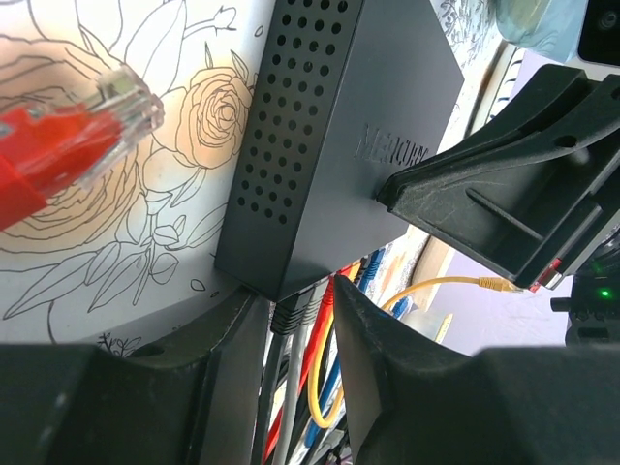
Q1. What distance is the spot at (x=339, y=157) from the camera at?
A1. 11.1 cm.

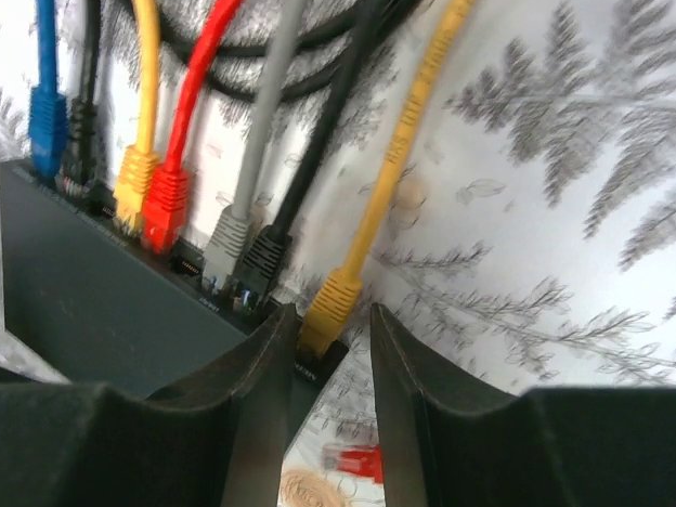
Q2. What distance is the spot at (x=57, y=352) from the camera at?
A2. 20.3 cm.

